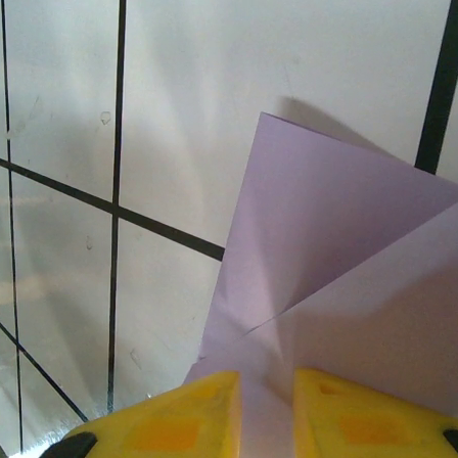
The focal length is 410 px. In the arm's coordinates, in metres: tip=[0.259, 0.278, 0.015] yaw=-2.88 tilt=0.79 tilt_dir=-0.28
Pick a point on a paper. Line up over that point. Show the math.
Paper: pixel (325, 201)
Where the gripper would land: (278, 384)
Gap right in the image ≈ 0.015 m
Gap up in the image ≈ 0.043 m
Image right, in the arm's axes = (cos(yaw), sin(yaw)) = (cos(-2.88), sin(-2.88)) = (-0.966, -0.259)
Image up, in the arm's axes = (-sin(yaw), cos(yaw)) = (0.259, -0.966)
Move = gap right × image right + gap up × image up = 0.015 × (-0.966, -0.259) + 0.043 × (0.259, -0.966) = (-0.003, -0.045) m
Goal = tip + move = (0.259, 0.278) + (-0.003, -0.045) = (0.256, 0.233) m
Distance to move = √((-0.003)² + (-0.045)²) = 0.045 m
Lined up before moving (within 0.02 m)? 0.045 ≥ 0.02, so no
